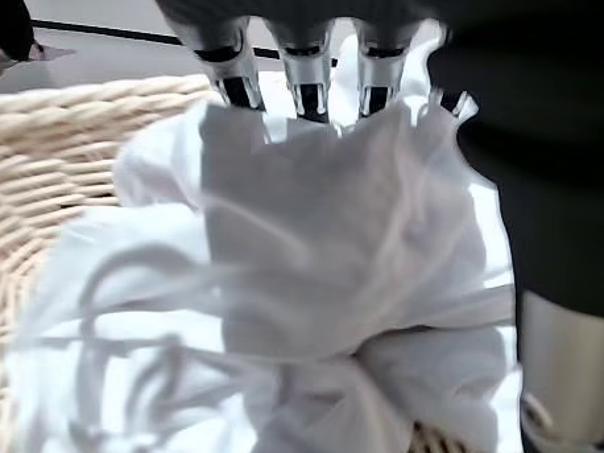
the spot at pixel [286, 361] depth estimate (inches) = 5.4
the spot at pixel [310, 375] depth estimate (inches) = 5.5
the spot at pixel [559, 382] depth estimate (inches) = 2.7
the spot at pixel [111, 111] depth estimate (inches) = 8.9
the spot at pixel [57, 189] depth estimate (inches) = 8.9
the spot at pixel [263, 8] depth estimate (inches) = 3.3
